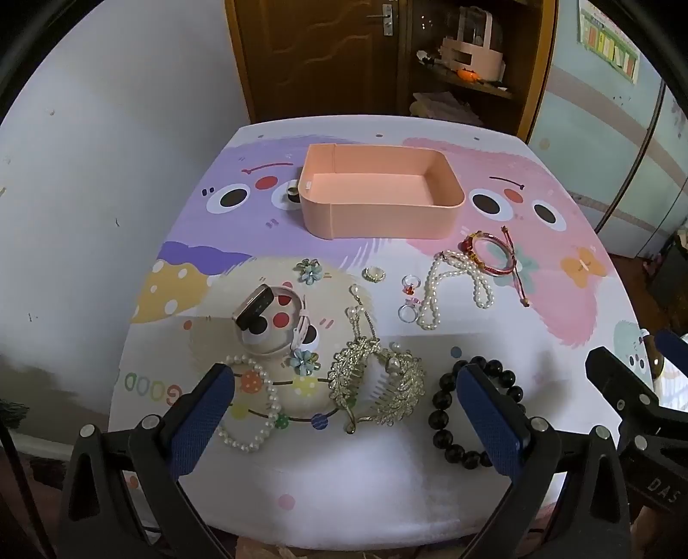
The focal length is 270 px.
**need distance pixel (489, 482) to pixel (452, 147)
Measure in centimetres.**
49.3

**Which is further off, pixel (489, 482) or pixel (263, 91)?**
pixel (263, 91)

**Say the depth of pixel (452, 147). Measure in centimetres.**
40.0

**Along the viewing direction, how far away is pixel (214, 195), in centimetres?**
34.2

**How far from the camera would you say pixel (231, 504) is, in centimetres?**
14.4

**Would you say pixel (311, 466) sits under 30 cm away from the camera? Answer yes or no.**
yes

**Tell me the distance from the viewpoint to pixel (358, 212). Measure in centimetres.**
24.7

